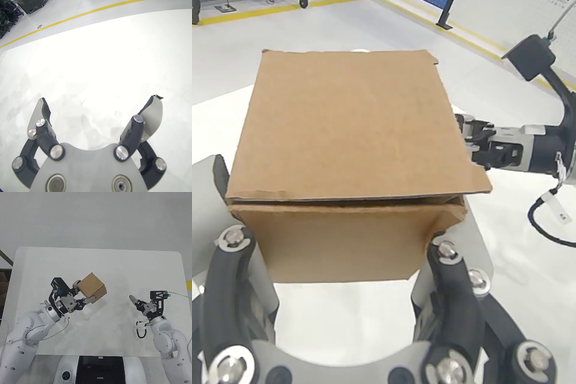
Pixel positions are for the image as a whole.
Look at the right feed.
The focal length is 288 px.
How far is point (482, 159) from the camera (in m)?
0.305
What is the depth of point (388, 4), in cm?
281.3
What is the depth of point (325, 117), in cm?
10.9
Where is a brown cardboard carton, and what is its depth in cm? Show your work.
Pixel: (348, 139)
Edge pixels: (232, 167), (480, 166)
Apparent size = √((480 - 232)² + (167 - 166)²) = 248 px
Physical size ≈ 8.4 cm
Depth = focal length · physical size / apparent size = 288 · 8.4 / 248 = 9.8 cm
